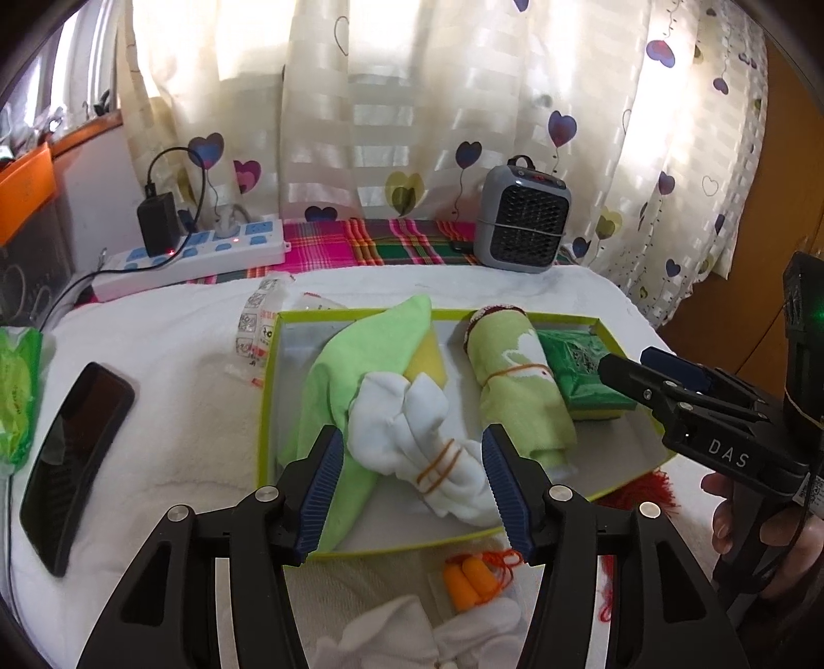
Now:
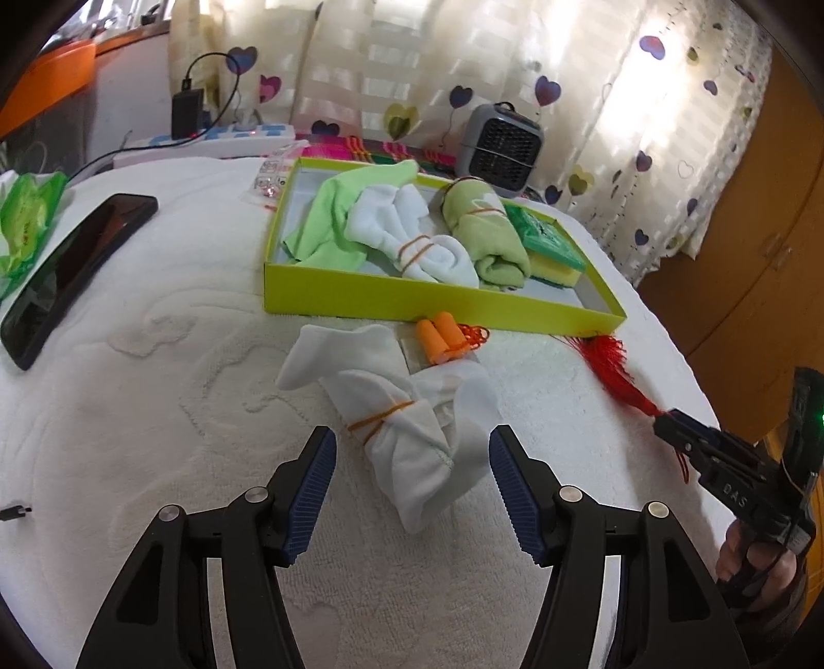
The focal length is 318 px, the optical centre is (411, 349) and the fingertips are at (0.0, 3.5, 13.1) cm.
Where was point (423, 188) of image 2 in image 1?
[440, 323]
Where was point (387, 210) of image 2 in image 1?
[395, 426]
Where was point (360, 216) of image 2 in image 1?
[361, 432]
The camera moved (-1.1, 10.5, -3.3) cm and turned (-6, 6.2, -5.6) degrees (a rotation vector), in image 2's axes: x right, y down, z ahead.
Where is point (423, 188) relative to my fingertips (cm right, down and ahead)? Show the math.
Match in image 1: (440, 323)
Lens distortion: too large to triangulate
Depth: about 26.4 cm
Right of the camera: about 1.1 cm
Down from the camera: about -14.8 cm
From the fingertips = (right, down, depth) - fingertips = (1.1, -14.8, 26.4) - (0.0, 3.5, 13.1) = (1.1, -18.3, 13.3) cm
Between the fingers? no
